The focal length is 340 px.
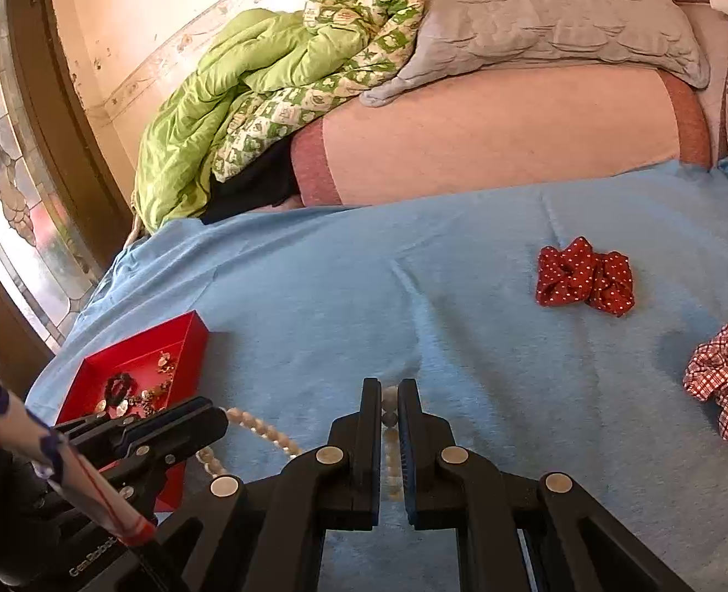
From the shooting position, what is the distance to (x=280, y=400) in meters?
0.274

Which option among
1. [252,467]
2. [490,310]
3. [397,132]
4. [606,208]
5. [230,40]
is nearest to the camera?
[252,467]

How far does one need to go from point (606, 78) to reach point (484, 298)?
18.09 inches

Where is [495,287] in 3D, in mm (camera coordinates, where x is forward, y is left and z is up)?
(298, -122, 8)

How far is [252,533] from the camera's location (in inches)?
2.43

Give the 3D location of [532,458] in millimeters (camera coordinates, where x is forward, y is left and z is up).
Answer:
(170, -101, -99)

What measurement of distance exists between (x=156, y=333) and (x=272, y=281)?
0.173 meters

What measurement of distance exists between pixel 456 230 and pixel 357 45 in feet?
1.166

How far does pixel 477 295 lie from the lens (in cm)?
29.8

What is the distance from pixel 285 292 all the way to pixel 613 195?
0.460 meters

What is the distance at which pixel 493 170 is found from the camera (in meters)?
0.479

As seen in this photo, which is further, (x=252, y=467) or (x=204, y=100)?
(x=204, y=100)

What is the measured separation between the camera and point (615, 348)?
202mm

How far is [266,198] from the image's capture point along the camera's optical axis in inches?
26.59

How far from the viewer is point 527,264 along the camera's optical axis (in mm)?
307

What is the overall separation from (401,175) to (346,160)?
10.0 cm

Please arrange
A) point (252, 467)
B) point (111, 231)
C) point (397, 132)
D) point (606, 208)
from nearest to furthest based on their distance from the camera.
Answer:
point (252, 467)
point (606, 208)
point (397, 132)
point (111, 231)

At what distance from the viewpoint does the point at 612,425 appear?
6.36 inches

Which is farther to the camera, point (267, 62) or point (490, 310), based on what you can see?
point (267, 62)

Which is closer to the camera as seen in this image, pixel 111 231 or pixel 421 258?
pixel 421 258

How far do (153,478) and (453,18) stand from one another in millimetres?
626

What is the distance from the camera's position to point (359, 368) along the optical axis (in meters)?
0.276

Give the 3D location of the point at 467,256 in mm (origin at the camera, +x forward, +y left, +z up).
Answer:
(350, -110, 43)
